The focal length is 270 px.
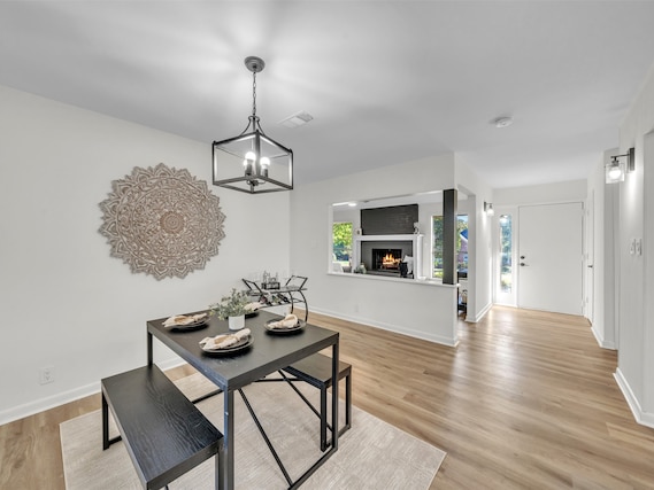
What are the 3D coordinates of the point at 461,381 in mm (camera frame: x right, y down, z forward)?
(1273, 1314, 2683)

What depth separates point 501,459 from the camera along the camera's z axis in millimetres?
1728

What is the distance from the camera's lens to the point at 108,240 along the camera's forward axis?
235 cm

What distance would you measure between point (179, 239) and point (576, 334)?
551 centimetres

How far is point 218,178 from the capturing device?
331 centimetres

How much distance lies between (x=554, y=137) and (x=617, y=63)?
1.34 meters

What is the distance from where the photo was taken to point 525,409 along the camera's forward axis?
228 cm

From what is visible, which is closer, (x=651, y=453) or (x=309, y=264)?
(x=651, y=453)

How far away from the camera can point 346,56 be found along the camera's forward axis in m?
1.70

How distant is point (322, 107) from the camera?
2.32m

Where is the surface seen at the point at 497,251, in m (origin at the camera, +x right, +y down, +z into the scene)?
(3.51, 0.15, 5.89)

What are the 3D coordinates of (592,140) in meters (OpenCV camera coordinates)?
(2.92, -1.16, 3.19)

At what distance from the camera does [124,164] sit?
245 centimetres

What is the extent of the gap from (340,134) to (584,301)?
5.29m

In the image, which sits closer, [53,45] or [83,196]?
[53,45]

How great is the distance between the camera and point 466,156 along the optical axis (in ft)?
12.1

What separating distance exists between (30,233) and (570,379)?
4944 millimetres

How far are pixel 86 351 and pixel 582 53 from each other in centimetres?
422

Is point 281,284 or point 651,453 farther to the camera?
point 281,284

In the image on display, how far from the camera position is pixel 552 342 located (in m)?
3.80

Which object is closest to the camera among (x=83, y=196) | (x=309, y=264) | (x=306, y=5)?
(x=306, y=5)

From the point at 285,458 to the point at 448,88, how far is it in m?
2.78

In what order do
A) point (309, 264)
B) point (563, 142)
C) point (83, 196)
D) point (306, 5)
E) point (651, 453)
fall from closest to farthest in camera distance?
point (306, 5)
point (651, 453)
point (83, 196)
point (563, 142)
point (309, 264)
